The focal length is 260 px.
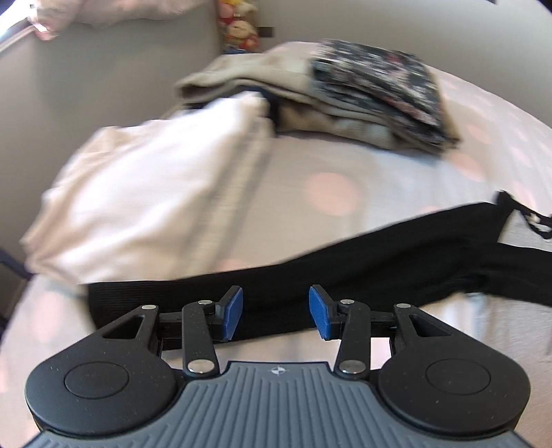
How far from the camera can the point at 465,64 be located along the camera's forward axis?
1.054m

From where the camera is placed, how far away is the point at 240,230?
291 mm

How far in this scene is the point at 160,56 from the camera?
1.072 meters

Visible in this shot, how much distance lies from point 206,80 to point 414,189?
37.3cm

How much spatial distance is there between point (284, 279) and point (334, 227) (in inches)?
3.71

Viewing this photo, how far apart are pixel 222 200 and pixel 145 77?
1283 millimetres

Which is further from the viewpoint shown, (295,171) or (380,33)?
(380,33)

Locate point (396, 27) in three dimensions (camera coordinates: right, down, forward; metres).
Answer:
(0.752, -1.280, 1.106)

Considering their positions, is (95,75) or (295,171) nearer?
(295,171)

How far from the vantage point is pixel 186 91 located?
391 millimetres

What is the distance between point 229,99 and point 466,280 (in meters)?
0.363

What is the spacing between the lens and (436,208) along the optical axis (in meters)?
0.300

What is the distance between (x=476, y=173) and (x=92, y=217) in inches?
22.09

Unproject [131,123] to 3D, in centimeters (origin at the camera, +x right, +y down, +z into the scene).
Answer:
(-76.7, -56.8, 111.4)

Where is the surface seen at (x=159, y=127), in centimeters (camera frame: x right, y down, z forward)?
(-16.7, -14.7, 31.8)

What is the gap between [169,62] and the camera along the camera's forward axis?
1.158 meters

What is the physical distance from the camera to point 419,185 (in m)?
0.324

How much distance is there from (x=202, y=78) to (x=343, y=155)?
0.275 m

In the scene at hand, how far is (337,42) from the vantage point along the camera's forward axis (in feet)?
1.273

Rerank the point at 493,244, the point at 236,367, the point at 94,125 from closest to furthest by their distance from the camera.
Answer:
the point at 236,367 → the point at 493,244 → the point at 94,125

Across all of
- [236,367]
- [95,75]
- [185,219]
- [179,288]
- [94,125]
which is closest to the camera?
[236,367]

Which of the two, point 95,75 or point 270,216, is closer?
point 270,216

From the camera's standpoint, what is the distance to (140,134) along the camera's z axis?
1.028 ft
